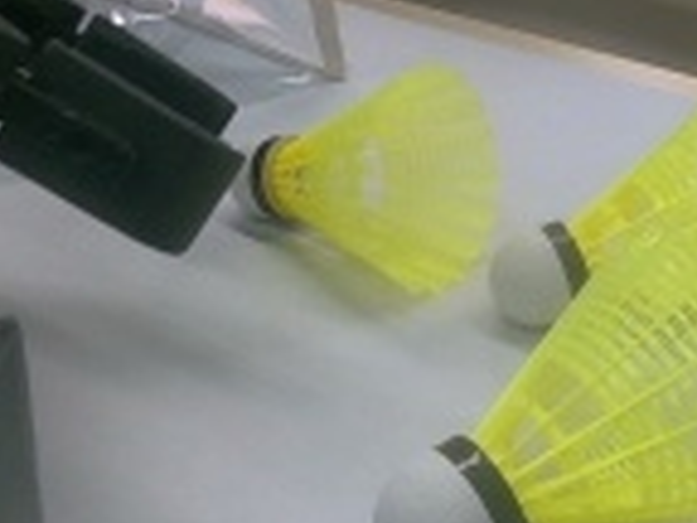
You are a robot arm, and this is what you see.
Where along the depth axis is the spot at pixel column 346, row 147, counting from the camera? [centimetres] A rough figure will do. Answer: 31 cm
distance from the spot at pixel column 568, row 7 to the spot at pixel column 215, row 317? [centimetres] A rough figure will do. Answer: 151 cm
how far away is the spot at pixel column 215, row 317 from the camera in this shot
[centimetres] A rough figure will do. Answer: 29 cm
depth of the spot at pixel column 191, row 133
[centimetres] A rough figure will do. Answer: 19 cm
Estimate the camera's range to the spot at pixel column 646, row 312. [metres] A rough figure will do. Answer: 0.20 m
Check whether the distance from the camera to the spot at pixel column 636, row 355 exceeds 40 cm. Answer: nope
